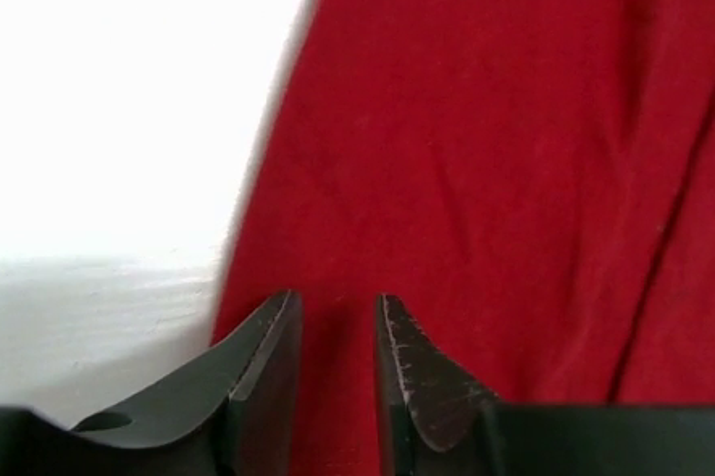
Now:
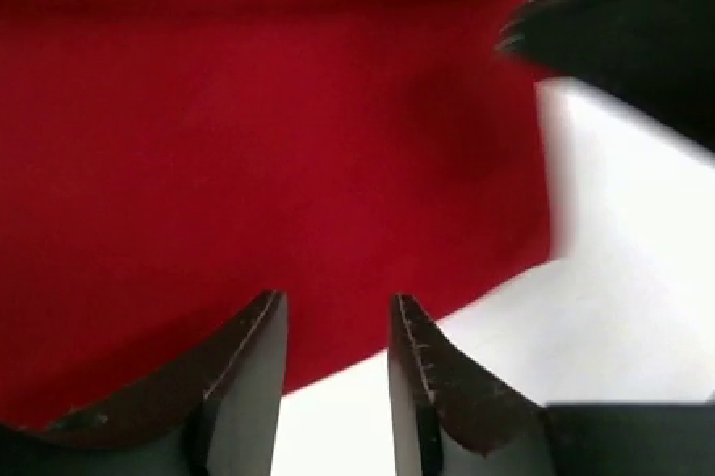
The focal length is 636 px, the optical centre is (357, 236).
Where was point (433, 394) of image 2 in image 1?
on the gripper
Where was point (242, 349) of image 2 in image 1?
on the gripper
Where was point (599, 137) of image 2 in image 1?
out of view
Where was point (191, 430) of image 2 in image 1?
on the gripper
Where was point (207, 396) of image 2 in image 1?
on the gripper
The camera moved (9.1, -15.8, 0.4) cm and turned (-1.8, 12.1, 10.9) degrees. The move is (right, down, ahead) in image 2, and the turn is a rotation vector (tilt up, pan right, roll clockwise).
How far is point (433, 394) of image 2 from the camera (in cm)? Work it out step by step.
Same point in image 1: it moves with the camera, so can't triangulate
Depth by eye ≈ 8.6 cm
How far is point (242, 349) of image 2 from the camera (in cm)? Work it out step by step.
Same point in image 1: it moves with the camera, so can't triangulate
Depth by eye ≈ 10.5 cm
